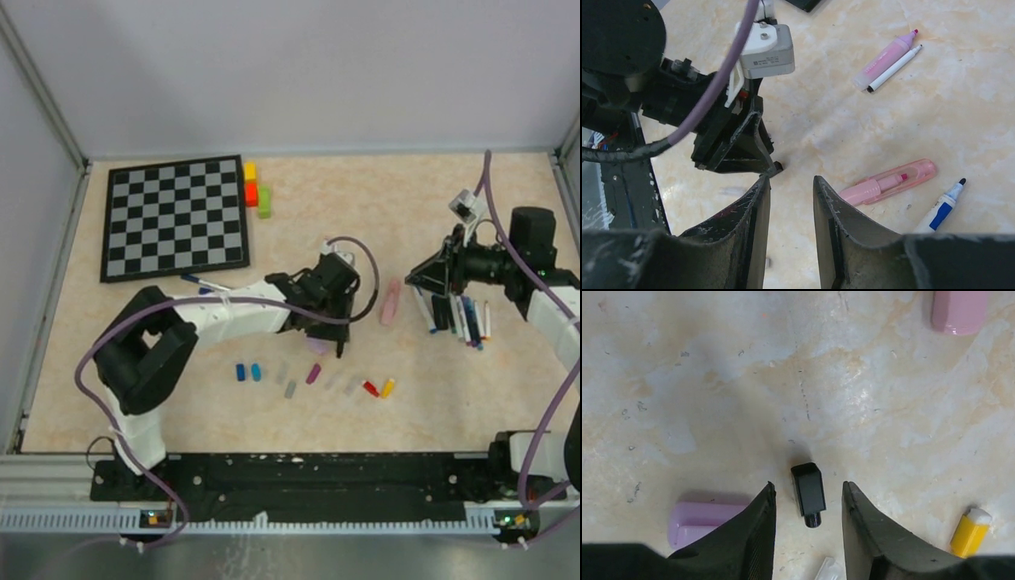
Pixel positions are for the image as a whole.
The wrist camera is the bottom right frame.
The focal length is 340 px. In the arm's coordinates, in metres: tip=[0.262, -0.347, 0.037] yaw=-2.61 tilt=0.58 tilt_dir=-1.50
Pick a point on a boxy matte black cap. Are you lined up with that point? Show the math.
Boxy matte black cap: pixel (809, 492)
Going straight down, the gripper lands at: (805, 478)
Offset right in the picture ≈ 0.002 m
Offset up in the picture ≈ -0.007 m
Picture right, in the arm's axes = (cos(yaw), sin(yaw)) = (cos(-2.61), sin(-2.61)) = (-0.862, -0.507)
Picture up, in the arm's axes = (-sin(yaw), cos(yaw)) = (0.507, -0.862)
Move = offset right · picture right + offset up · picture up = 0.002 · (-0.862, -0.507) + (-0.007) · (0.507, -0.862) = (-0.005, 0.005) m
New position = tip + move = (0.262, -0.347) + (-0.005, 0.005) = (0.257, -0.342) m
Length of the move = √((-0.005)² + 0.005²) = 0.007 m
Lined up (within 0.02 m)? 0.007 < 0.02, so yes
